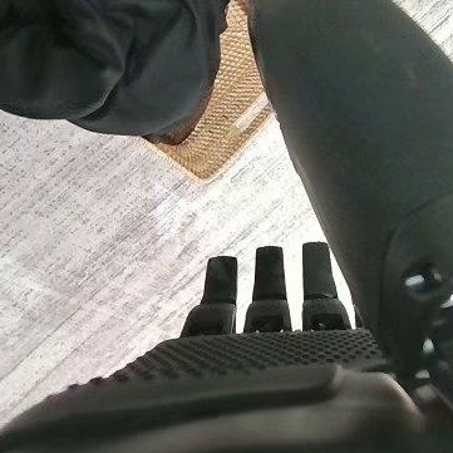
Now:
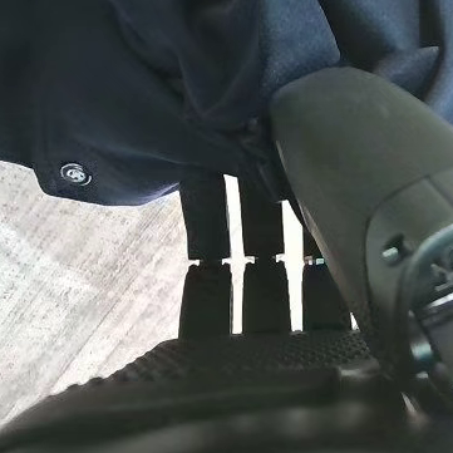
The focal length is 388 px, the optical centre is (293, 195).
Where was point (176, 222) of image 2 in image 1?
[154, 239]
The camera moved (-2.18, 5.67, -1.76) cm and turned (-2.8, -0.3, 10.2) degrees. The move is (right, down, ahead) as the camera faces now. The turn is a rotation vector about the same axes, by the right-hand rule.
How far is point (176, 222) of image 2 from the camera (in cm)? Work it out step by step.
In image 1: (154, 239)
Lens distortion: small
Corrected for the turn = (154, 239) rotated by (2.8, 0.3, -10.2) degrees = (165, 243)
Disparity in y = 243 - 222 = 21 px
Pixels from centre = 243 - 195 = 48 px
Depth = (focal length * move down - pixels from centre * move ahead) / disparity = (388 * 5.67 - 48 * (-1.76)) / 21 = (2199.96 - (-84.48)) / 21 = 2284.44 / 21 = 108.8 cm
